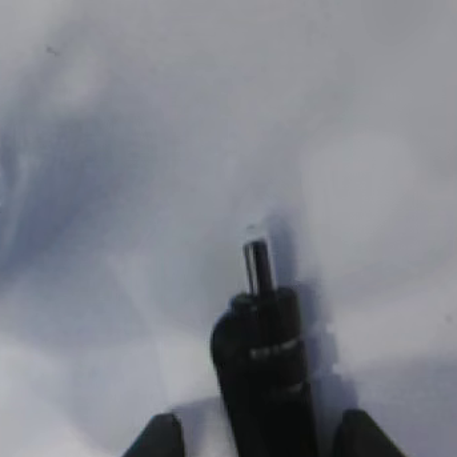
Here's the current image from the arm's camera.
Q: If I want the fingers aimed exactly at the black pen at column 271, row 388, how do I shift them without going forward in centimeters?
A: 0.3 centimetres right and 1.3 centimetres up.
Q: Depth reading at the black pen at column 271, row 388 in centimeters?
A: 11.0 centimetres.
